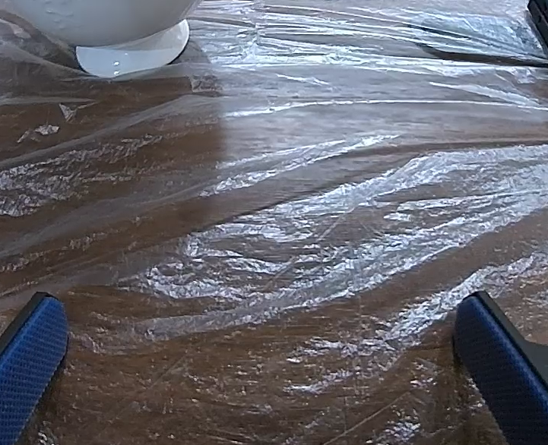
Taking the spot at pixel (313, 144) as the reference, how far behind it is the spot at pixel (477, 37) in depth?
roughly 3.3cm
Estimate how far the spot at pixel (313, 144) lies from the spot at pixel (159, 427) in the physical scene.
roughly 9.9cm
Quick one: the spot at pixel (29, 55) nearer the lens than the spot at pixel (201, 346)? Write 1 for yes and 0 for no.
0
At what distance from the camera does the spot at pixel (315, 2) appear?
roughly 19.6cm
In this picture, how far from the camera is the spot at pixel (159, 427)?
roughly 10.7cm
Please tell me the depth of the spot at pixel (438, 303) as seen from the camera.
roughly 12.6cm
